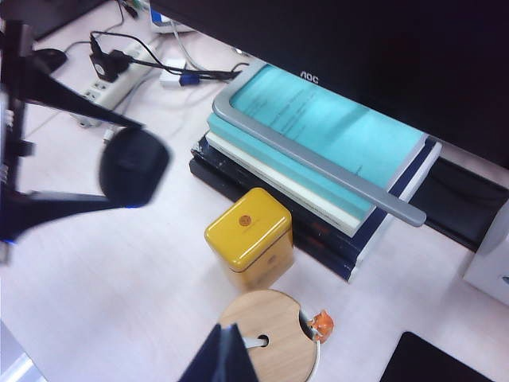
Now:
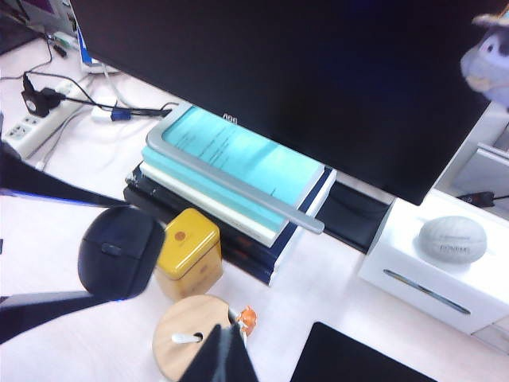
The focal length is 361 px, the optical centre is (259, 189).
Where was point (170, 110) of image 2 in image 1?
[240, 71]
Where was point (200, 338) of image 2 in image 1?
[264, 341]
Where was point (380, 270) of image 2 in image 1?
[497, 276]
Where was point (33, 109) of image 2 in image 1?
[102, 73]
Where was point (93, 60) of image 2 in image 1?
[162, 18]
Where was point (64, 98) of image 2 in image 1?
[133, 60]
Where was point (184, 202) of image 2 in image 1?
[253, 179]
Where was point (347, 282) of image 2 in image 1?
[450, 286]
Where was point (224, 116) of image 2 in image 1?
[302, 75]
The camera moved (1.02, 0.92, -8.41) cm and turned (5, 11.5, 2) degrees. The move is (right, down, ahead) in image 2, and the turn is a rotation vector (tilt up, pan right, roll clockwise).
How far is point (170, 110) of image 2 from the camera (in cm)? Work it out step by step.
Match in image 1: (240, 71)
Lens distortion: small
Corrected for the turn = (240, 71) rotated by (-5, -11.5, -2) degrees = (163, 104)
Parallax in x = 163 − 170 = -7 px, too small to triangulate
Estimated depth ≈ 75.2 cm
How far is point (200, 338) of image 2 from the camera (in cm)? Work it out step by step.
Match in image 1: (264, 341)
Lens distortion: small
Corrected for the turn = (264, 341) rotated by (-5, -11.5, -2) degrees = (196, 384)
Parallax in y = 384 − 338 = 46 px
Pixels from centre = 384 − 189 = 195 px
Depth = (focal length × move down − pixels from centre × move ahead) ÷ parallax = (361 × 0.92 − 195 × (-8.41)) ÷ 46 = (332.12 − (-1639.95)) ÷ 46 = 1972.07 ÷ 46 = 42.9 cm
